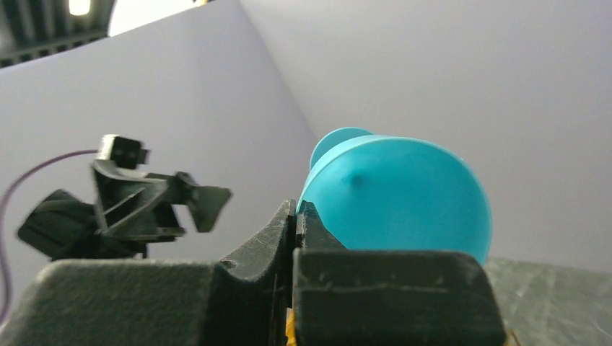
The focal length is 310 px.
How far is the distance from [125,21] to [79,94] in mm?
716

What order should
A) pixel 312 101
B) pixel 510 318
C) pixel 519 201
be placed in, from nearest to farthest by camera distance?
pixel 510 318
pixel 519 201
pixel 312 101

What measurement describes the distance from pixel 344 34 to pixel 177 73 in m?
0.440

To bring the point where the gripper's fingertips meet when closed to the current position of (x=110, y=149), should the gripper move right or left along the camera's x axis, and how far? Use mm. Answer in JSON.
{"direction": "left", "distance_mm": 255}

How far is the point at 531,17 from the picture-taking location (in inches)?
17.78

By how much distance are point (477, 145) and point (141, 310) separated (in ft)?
2.238

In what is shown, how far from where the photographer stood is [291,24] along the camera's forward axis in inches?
32.36

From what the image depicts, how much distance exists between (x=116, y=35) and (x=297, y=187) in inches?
24.00

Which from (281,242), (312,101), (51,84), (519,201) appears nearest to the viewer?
(281,242)

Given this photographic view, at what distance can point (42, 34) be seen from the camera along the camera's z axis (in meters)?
2.643

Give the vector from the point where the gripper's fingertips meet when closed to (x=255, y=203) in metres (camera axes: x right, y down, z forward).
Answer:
(-0.152, 0.072, 0.738)

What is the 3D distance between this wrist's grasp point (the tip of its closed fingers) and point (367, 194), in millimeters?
45

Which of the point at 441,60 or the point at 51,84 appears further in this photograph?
the point at 51,84

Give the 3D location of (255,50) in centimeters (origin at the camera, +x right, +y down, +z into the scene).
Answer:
(-16.9, -36.1, 93.2)

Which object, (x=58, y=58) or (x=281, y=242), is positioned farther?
(x=58, y=58)

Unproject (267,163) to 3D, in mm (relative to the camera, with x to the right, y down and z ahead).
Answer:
(-130, -24, 918)

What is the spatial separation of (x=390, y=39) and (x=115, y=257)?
23.92 inches

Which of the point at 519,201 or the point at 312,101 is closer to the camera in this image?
the point at 519,201

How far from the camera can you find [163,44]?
800 millimetres

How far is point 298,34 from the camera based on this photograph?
82.0cm

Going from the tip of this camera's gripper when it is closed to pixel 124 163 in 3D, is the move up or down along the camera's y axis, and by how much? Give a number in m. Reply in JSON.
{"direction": "up", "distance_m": 0.030}

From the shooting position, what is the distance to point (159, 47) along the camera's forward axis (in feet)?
2.609

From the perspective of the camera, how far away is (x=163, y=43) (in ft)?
2.625

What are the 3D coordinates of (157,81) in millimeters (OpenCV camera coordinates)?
(-388, -226, 785)

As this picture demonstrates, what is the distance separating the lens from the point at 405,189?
0.165 m

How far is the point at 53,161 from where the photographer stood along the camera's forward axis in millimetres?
668

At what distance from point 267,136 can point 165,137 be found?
0.908 ft
